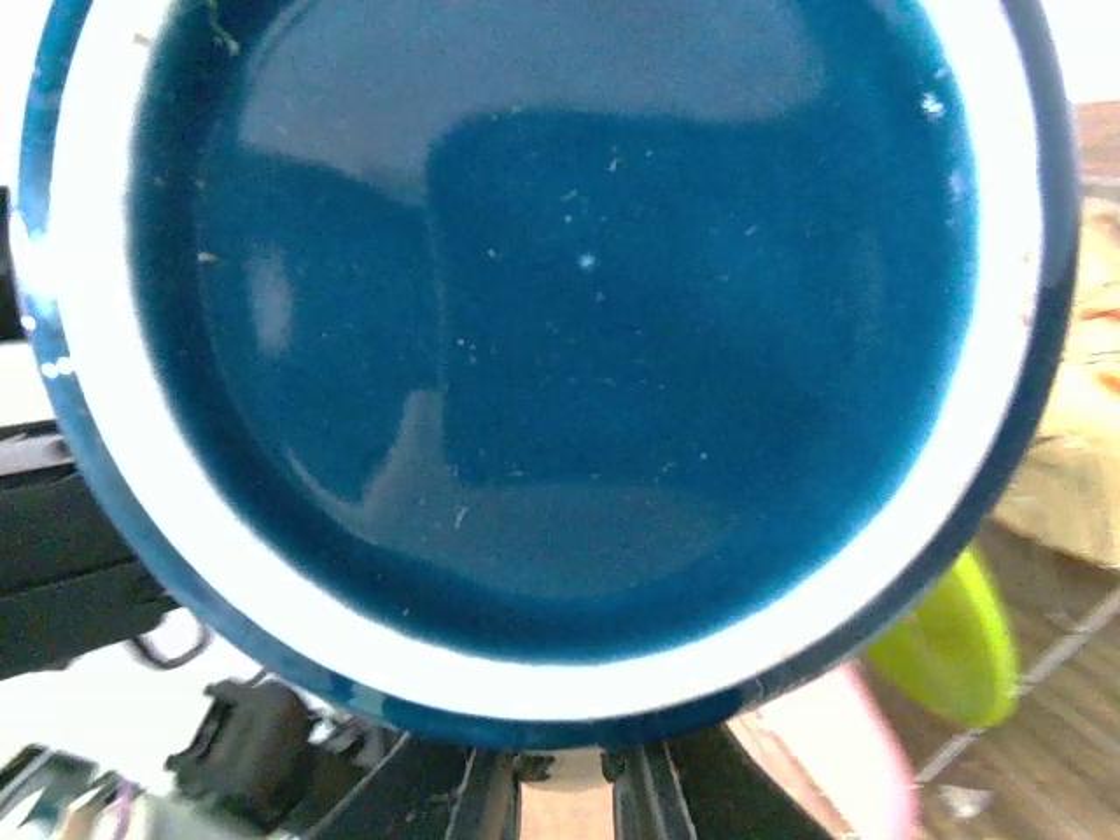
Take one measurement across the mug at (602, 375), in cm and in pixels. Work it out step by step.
Physical size ≈ 8.9 cm
Edge pixels: (42, 375), (1050, 375)
Size in pixels = 1050 - 42 = 1008 px
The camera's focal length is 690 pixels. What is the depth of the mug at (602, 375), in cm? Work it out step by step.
Distance = focal length × physical size / size in pixels = 690 × 8.9 / 1008 = 6.1 cm
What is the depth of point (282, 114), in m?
0.062
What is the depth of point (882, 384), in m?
0.063
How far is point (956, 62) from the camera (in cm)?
5.5
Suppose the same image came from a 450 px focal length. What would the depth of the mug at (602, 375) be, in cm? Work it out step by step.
Distance = focal length × physical size / size in pixels = 450 × 8.9 / 1008 = 4.0 cm
